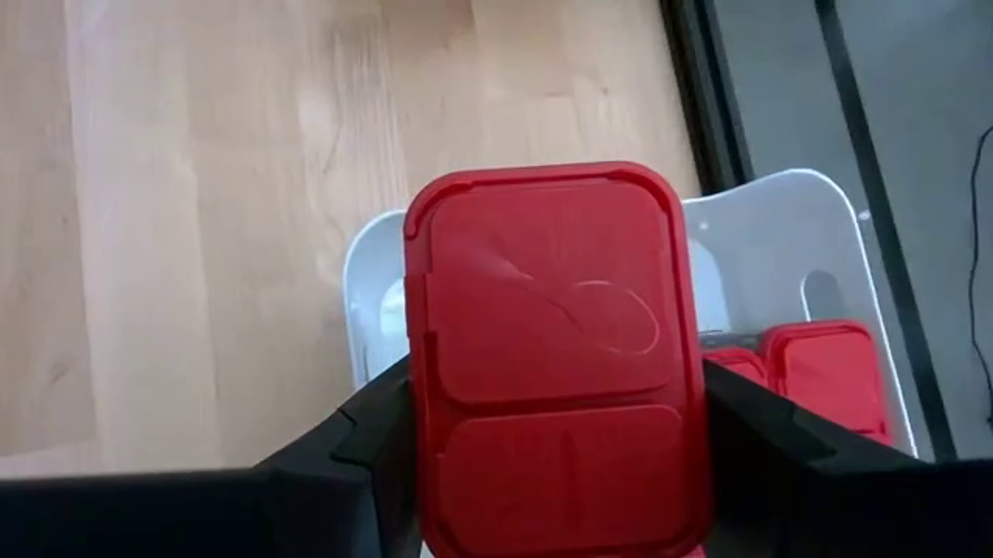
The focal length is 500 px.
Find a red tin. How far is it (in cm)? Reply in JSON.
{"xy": [546, 365], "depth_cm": 7.5}
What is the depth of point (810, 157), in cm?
139.2
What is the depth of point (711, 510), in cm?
7.6
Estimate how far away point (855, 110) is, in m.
1.456
